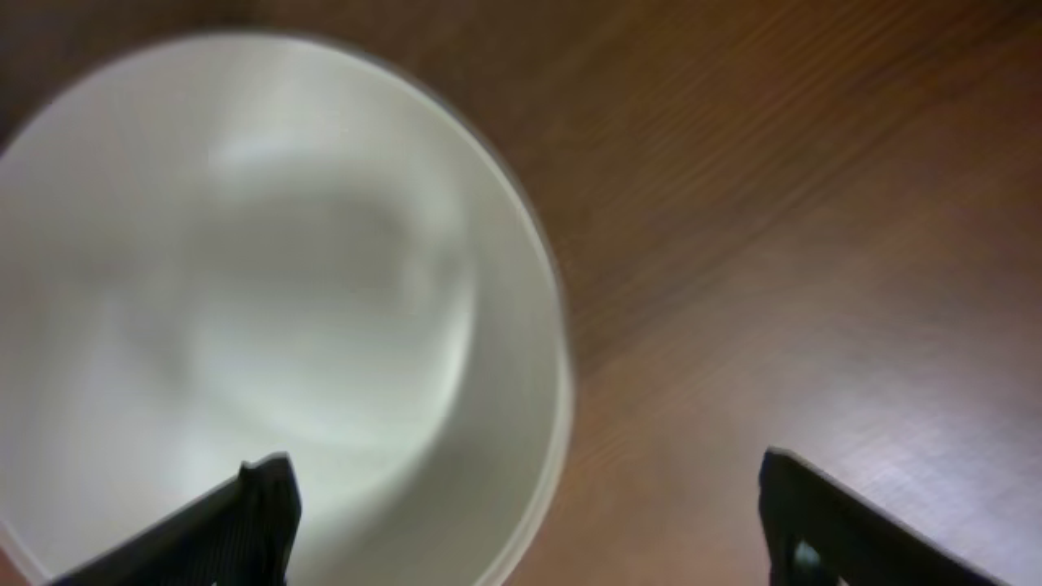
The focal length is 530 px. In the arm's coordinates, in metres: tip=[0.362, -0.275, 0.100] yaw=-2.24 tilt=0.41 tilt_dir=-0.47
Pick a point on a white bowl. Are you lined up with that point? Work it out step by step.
White bowl: pixel (280, 292)
Where the gripper would land: (541, 379)
Error right in the image ≈ -0.103 m
Error up in the image ≈ 0.031 m
Image right, in the arm's axes = (cos(yaw), sin(yaw)) = (cos(-2.24), sin(-2.24)) = (-0.620, -0.784)
Image up, in the arm's axes = (-sin(yaw), cos(yaw)) = (0.784, -0.620)
Move = error right × image right + error up × image up = -0.103 × (-0.620, -0.784) + 0.031 × (0.784, -0.620) = (0.088, 0.062) m
Goal = tip + move = (0.362, -0.275) + (0.088, 0.062) = (0.450, -0.213) m
Length of the move = √(0.088² + 0.062²) = 0.108 m
Lined up (within 0.02 m)? 0.108 ≥ 0.02, so no
